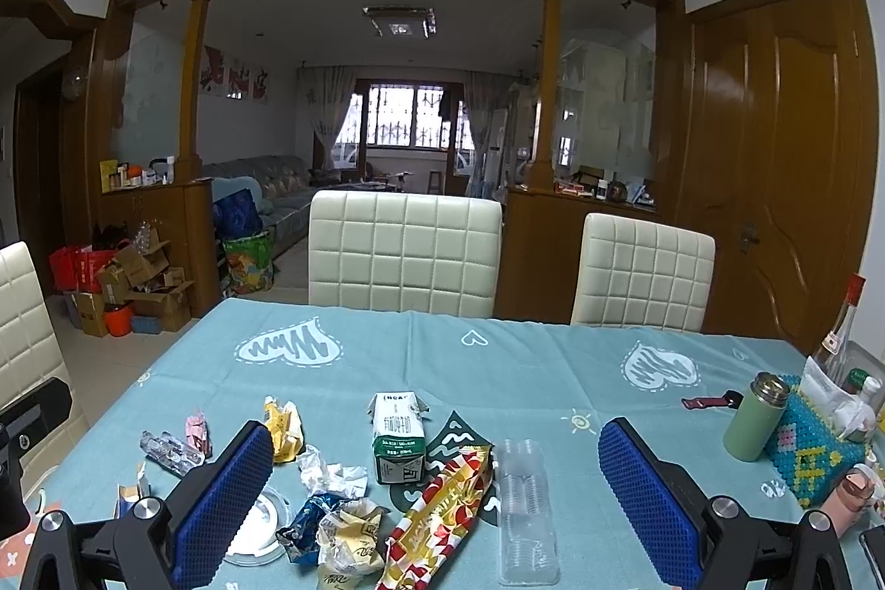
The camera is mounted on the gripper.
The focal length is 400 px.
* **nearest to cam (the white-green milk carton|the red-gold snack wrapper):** the red-gold snack wrapper
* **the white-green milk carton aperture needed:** 0.049 m
